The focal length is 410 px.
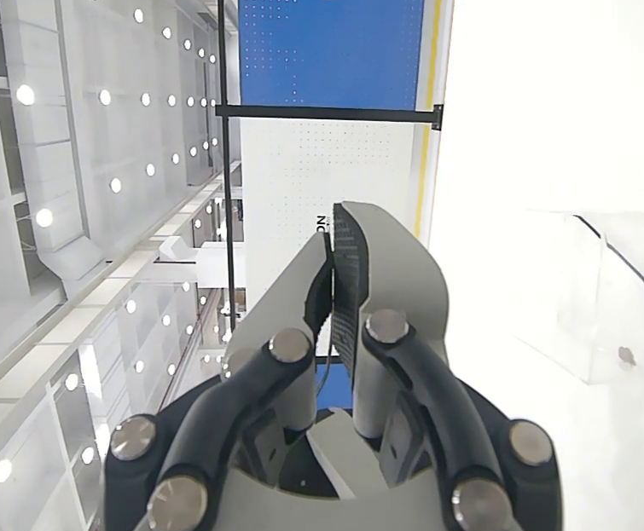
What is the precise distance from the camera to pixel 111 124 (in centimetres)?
604.4

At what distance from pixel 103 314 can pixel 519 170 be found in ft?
16.696

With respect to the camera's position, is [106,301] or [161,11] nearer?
[106,301]

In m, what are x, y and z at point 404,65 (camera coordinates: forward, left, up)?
(1.924, -0.392, 0.960)

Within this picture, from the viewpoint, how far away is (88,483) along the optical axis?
4973mm

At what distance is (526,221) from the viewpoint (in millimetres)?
358

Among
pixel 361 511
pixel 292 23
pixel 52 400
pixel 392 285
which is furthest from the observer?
pixel 52 400

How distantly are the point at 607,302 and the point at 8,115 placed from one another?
5.760m

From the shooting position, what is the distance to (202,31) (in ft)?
24.664

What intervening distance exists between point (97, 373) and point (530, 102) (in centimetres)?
546.3

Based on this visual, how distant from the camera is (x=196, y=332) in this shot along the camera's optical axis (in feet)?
23.043

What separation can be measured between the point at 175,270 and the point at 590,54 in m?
5.997

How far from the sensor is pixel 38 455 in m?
4.193

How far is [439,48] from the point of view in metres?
1.896

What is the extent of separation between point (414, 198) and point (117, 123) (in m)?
5.797

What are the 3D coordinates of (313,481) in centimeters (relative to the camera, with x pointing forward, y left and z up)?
(19.5, 0.5, -9.7)

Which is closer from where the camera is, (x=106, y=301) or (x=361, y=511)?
(x=361, y=511)

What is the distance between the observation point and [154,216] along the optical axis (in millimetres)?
6871

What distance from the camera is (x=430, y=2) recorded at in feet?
6.064

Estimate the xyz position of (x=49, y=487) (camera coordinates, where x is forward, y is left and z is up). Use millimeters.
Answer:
(4292, 2681, -2193)

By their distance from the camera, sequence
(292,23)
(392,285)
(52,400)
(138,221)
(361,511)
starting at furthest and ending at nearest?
1. (138,221)
2. (52,400)
3. (292,23)
4. (392,285)
5. (361,511)

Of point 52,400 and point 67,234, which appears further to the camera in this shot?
point 67,234

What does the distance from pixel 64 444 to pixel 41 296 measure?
1.580 meters
